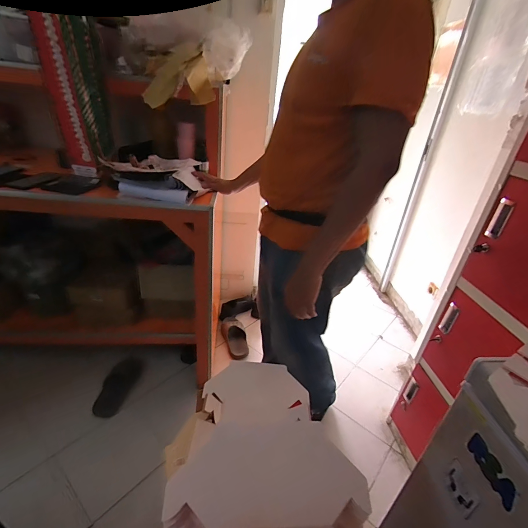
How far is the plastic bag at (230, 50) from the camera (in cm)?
104.7
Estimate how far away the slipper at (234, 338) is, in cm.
164.1
